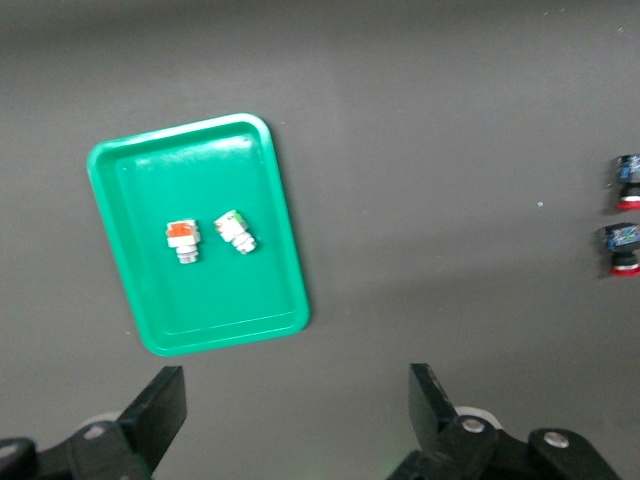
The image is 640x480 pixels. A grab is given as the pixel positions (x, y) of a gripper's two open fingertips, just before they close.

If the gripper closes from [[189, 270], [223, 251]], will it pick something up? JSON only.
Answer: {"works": false, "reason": "slips"}

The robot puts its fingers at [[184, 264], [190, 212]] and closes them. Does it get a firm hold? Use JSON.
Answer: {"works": true}

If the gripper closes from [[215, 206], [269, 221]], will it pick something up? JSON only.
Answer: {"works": false, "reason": "slips"}

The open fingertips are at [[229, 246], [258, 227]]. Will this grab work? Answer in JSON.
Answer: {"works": true}

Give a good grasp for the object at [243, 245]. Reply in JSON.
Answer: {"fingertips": [[211, 224], [266, 237]]}

